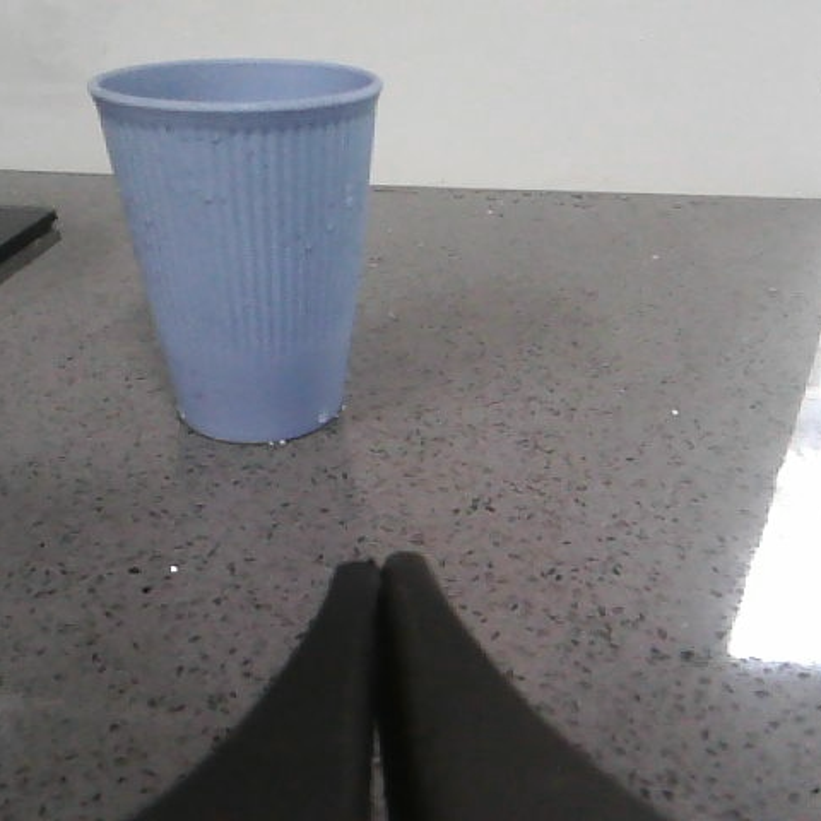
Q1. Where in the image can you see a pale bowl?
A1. not in the image

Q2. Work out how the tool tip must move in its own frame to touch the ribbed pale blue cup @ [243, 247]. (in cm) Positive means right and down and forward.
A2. (-3.8, -2.7, +13.2)

